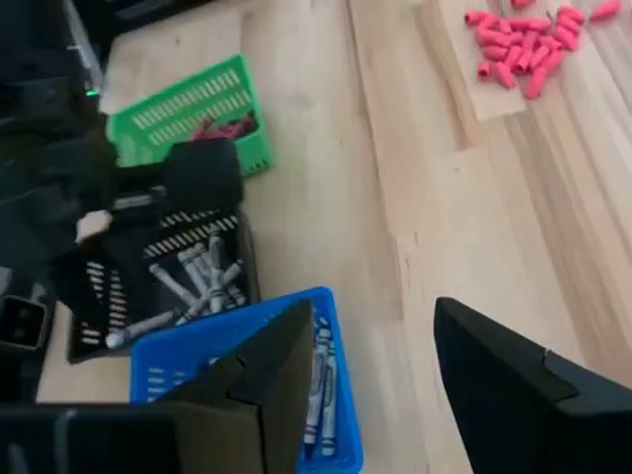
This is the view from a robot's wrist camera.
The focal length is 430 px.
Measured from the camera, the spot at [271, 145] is 43.3 cm away.
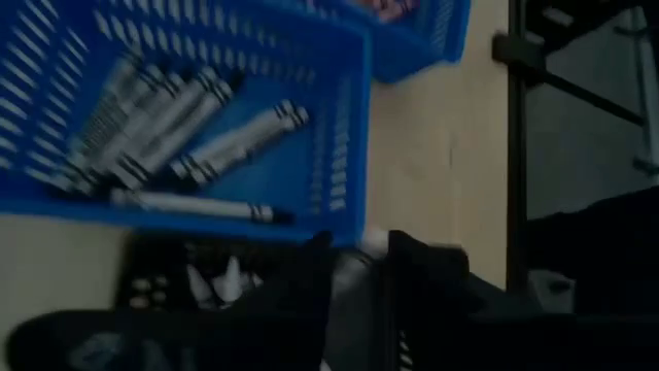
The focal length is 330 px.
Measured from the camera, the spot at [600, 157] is 155.1 cm away.
